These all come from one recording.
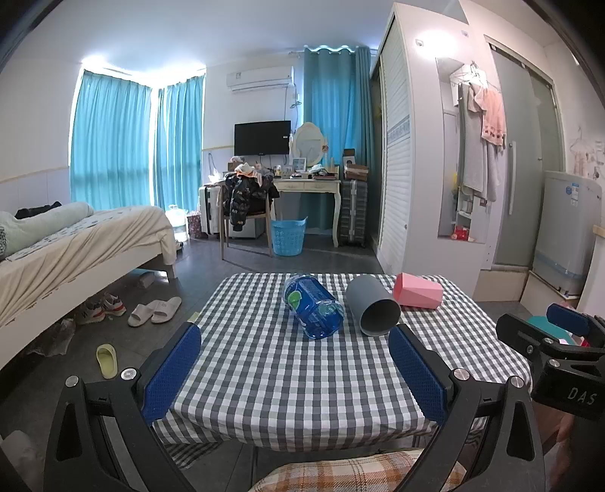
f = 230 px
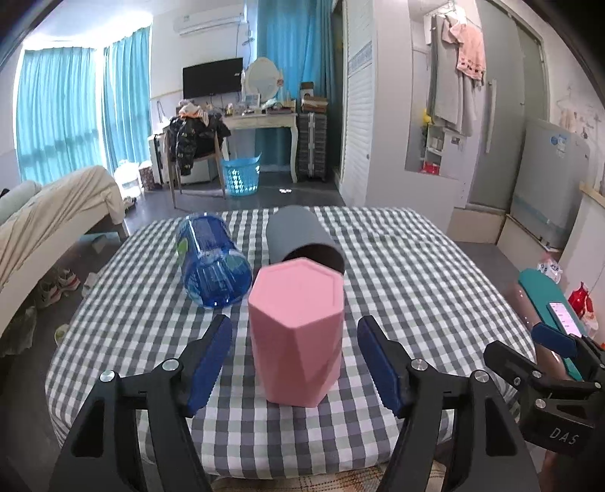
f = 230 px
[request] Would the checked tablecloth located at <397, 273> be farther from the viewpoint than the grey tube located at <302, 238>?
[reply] yes
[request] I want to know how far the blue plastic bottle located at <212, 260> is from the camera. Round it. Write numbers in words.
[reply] twenty centimetres
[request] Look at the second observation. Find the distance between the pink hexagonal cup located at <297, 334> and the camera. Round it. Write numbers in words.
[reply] ten centimetres
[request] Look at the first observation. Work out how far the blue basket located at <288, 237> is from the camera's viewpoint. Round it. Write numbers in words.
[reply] two hundred thirteen centimetres
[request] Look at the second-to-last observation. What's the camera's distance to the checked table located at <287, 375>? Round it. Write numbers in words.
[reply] twenty-seven centimetres
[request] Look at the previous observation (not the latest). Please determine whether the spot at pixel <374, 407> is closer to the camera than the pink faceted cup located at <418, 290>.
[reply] yes
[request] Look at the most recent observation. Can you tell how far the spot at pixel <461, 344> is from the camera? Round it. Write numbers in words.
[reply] eighteen centimetres
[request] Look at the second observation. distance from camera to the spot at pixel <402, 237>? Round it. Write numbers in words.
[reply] thirty-four centimetres
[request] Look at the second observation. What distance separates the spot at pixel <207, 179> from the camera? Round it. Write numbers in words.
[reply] two hundred twenty-seven centimetres
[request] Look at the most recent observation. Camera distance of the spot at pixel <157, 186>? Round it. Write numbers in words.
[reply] two hundred thirty centimetres
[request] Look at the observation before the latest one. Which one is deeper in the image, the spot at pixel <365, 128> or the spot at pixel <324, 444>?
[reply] the spot at pixel <365, 128>
